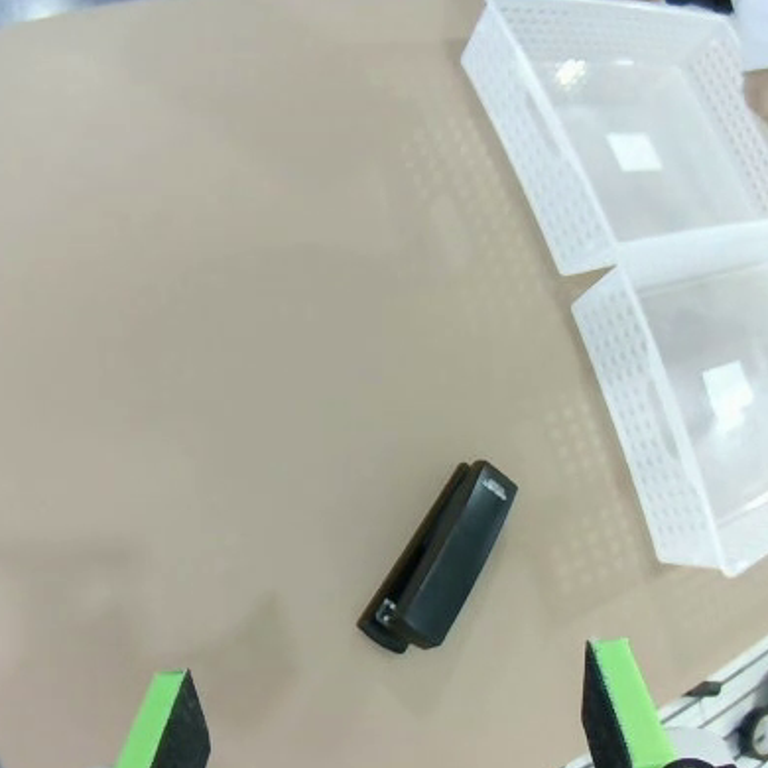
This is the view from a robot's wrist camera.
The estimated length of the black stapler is twelve centimetres.
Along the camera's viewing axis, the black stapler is thirty-seven centimetres out.
